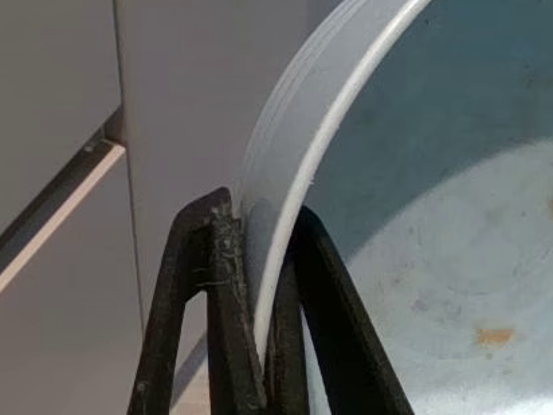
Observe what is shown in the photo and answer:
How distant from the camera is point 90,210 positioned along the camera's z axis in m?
0.50

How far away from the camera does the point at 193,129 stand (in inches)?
23.69

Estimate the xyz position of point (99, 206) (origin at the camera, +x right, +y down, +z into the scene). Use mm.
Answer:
(-106, -1, 508)

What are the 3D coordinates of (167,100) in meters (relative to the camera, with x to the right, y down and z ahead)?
(-0.070, -0.066, 0.544)

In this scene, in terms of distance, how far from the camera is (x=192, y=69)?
56.8 centimetres

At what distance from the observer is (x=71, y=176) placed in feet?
1.57

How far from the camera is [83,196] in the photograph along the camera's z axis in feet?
1.58

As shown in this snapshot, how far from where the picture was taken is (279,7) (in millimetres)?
674

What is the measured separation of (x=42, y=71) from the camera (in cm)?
40.2

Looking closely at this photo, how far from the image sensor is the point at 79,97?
442 millimetres

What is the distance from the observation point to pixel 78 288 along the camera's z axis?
515mm
